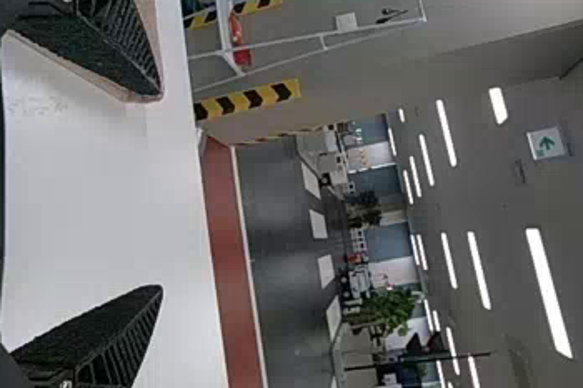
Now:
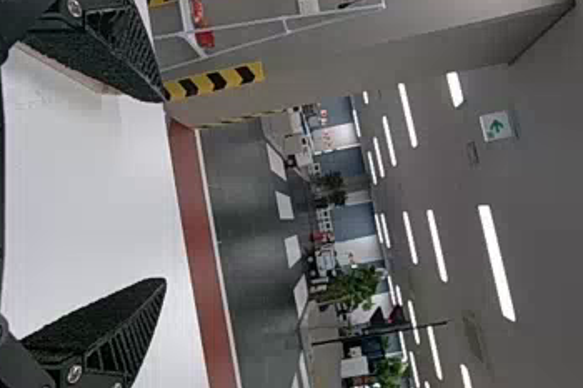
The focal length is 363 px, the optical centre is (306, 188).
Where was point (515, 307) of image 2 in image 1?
[572, 343]
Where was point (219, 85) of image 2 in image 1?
[255, 103]
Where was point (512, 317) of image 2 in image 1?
[568, 353]
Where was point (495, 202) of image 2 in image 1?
[546, 224]
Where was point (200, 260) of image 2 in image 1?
[233, 279]
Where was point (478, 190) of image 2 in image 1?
[526, 212]
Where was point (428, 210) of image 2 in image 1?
[469, 232]
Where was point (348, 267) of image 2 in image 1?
[383, 289]
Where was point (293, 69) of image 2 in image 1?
[330, 85]
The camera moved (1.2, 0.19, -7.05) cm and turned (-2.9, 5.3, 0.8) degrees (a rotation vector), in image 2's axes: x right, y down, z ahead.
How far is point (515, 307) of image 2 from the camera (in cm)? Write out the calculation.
Match in image 1: (572, 343)
Lens distortion: small
Corrected for the turn = (572, 343) rotated by (2.9, -5.3, -0.8) degrees = (521, 310)
Parallax in x = 521 - 515 = 6 px, too small to triangulate
Estimated depth: about 375.4 cm
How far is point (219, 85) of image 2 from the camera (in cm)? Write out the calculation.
Match in image 1: (255, 103)
Lens distortion: small
Corrected for the turn = (255, 103) rotated by (2.9, -5.3, -0.8) degrees = (218, 83)
Parallax in y = 83 - 85 = -2 px, too small to triangulate
Estimated depth: about 233.1 cm
